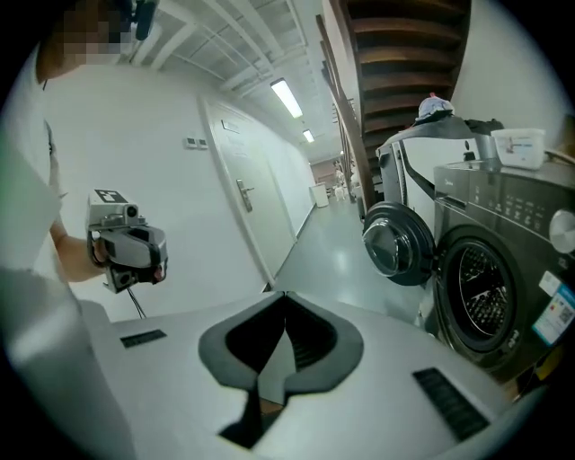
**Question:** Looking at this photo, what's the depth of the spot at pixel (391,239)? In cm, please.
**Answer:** 54.0cm, roughly.

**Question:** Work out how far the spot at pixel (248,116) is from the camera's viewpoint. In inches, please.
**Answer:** Around 64.9in.

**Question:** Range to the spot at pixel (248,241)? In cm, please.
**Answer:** Approximately 122.3cm.

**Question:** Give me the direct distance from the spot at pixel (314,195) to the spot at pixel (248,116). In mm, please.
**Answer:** Estimated: 3316mm.

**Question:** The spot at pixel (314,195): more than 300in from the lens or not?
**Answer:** no

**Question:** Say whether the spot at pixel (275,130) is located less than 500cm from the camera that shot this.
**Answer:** yes

